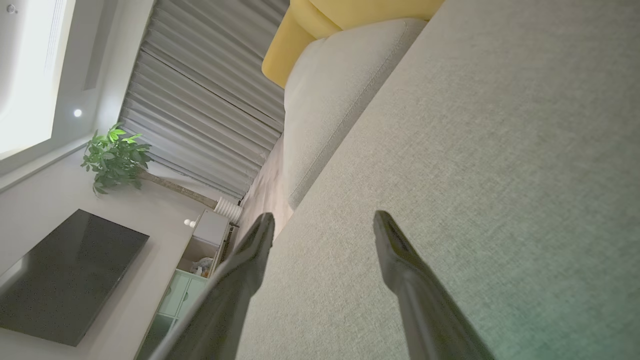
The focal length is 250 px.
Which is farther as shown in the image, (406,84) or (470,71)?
(406,84)

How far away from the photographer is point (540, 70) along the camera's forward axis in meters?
0.15

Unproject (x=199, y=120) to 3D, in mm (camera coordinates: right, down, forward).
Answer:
(-1749, -1148, 3540)

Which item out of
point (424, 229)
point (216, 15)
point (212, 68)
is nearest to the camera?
point (424, 229)

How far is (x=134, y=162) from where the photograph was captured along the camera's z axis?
300.4 cm

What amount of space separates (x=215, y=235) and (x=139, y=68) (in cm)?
243.2

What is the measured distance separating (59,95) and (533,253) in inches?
156.16

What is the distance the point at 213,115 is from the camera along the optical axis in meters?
3.53

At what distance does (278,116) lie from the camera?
11.806 feet

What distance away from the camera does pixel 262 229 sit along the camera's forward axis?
98mm

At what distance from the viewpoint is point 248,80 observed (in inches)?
131.62

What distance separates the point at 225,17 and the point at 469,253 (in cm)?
384.0

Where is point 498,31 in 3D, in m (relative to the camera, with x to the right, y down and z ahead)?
(0.149, -0.141, 0.198)

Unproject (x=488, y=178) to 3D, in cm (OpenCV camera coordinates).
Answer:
(10.4, -1.4, 15.1)

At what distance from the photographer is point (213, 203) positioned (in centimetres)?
348.0

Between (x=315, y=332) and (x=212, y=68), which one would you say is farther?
(x=212, y=68)

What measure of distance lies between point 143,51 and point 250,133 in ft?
5.36

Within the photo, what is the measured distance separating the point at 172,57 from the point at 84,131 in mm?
1522

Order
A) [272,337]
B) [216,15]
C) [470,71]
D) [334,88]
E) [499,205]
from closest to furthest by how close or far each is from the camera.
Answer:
[499,205]
[470,71]
[272,337]
[334,88]
[216,15]

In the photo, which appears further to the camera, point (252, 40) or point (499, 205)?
point (252, 40)

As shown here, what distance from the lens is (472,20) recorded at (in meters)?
0.24

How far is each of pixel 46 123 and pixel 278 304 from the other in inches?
147.45

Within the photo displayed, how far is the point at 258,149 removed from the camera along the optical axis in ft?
12.57
